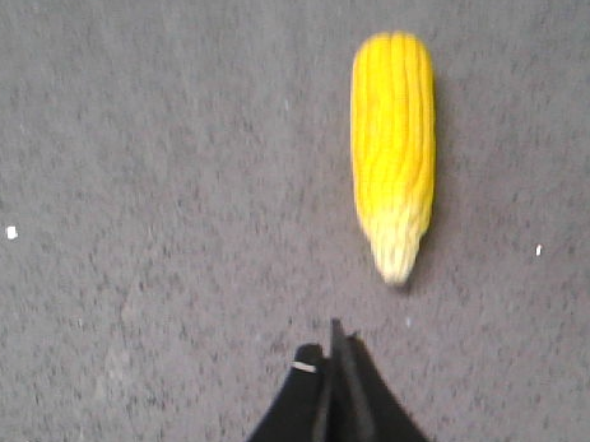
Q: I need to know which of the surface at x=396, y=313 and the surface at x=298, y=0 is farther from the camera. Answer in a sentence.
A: That would be the surface at x=298, y=0.
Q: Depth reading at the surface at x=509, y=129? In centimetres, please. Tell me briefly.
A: 40.3 cm, roughly.
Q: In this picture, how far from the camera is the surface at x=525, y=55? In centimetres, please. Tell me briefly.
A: Depth: 45.0 cm.
